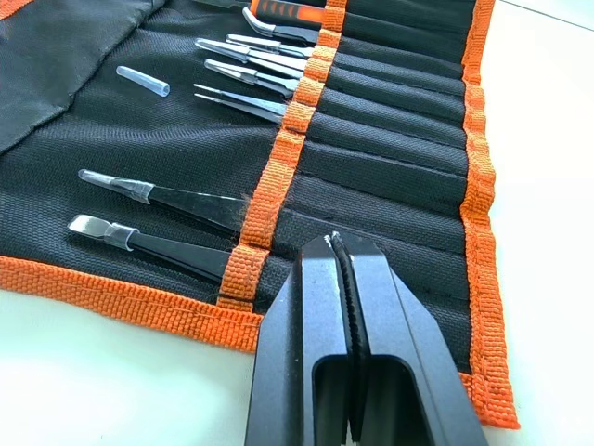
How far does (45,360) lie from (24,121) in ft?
0.259

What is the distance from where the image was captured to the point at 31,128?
117 mm

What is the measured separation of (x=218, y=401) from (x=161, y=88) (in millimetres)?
107

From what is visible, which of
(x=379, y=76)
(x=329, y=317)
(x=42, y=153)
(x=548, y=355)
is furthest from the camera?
(x=379, y=76)

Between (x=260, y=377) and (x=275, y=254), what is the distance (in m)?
0.048

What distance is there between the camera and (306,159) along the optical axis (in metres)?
0.122

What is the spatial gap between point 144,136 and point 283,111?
50mm

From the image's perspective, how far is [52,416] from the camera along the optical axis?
7.9cm

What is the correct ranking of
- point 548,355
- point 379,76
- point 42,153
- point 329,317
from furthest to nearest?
point 379,76 → point 42,153 → point 548,355 → point 329,317

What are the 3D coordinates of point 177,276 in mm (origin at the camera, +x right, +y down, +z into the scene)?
(-31, 15, 96)

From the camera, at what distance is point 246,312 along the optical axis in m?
0.095

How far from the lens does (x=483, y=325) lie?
9.6cm

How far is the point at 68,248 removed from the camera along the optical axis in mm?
97

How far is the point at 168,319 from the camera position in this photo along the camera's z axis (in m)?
0.090

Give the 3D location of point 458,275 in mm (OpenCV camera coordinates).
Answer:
(46, 16, 104)

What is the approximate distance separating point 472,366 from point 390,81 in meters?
0.113

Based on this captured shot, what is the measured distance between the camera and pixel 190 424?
80mm

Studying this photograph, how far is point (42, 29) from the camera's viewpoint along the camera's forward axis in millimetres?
145

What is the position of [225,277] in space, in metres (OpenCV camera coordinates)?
(-0.018, 0.015, 0.094)

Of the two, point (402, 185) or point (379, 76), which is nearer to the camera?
point (402, 185)

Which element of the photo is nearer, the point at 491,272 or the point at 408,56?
the point at 491,272

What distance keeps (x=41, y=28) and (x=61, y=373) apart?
0.452 ft

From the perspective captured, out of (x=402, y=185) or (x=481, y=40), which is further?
(x=481, y=40)
